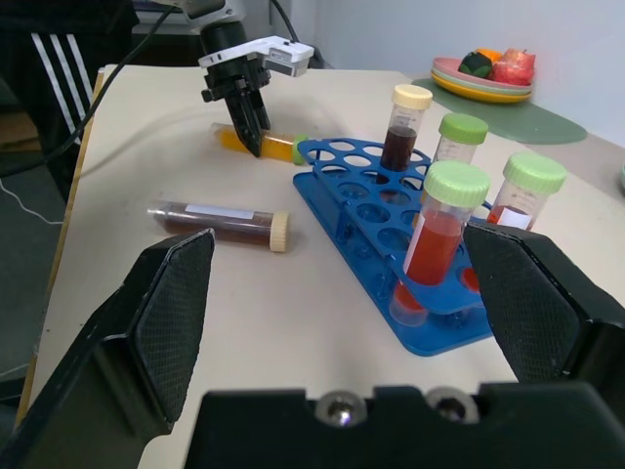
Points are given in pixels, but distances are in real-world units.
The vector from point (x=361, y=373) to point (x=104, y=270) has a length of 8 inches.
